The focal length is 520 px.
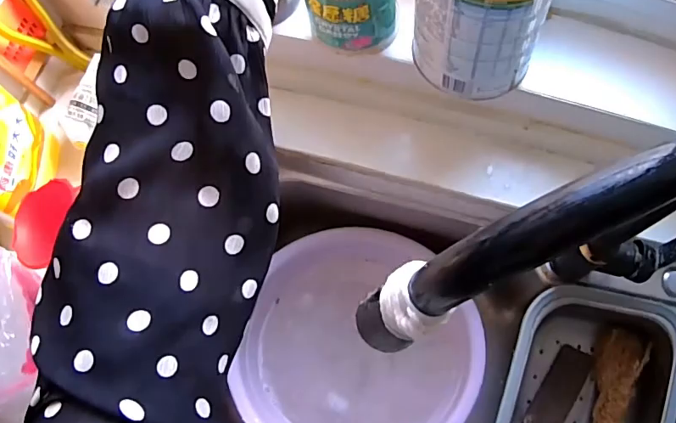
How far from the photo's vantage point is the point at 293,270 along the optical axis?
2.389ft

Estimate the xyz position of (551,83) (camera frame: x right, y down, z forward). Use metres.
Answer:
(0.231, -0.136, 0.517)

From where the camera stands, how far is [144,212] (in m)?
0.192

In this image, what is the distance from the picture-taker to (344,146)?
1.996ft

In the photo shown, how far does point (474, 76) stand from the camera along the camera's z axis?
46.5 cm

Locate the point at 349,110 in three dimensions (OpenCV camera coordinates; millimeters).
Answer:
(13, -117, 597)

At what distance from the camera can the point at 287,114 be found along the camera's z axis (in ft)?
2.021

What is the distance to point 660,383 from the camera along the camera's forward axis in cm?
53.9

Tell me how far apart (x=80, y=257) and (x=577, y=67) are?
53.4 cm

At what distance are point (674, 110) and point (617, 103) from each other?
78 millimetres

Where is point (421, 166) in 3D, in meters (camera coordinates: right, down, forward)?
(0.097, -0.052, 0.594)

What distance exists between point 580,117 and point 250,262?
459mm

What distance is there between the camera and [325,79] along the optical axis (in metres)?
0.583

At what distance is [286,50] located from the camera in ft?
1.885

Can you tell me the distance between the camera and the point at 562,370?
2.037ft

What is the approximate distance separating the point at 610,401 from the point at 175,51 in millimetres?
624
